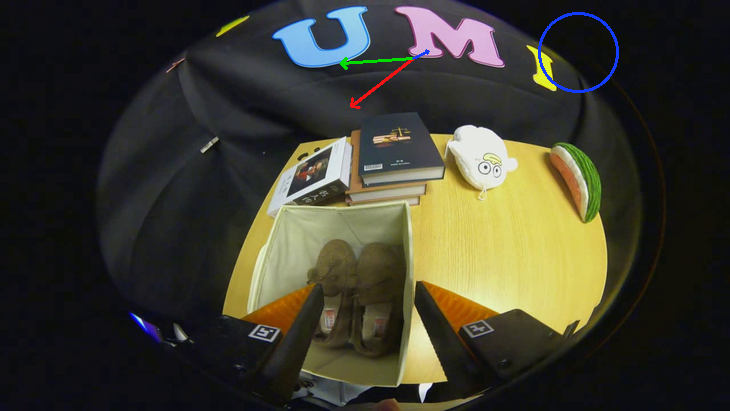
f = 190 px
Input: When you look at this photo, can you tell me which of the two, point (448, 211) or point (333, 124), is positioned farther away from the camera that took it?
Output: point (333, 124)
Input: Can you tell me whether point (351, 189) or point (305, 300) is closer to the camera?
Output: point (305, 300)
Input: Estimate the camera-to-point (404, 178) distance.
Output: approximately 35.3 cm
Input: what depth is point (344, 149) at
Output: approximately 41.4 cm
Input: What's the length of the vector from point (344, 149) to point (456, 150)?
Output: approximately 26.2 cm
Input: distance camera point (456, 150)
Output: approximately 37.5 cm
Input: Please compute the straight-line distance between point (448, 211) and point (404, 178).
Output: approximately 13.7 cm
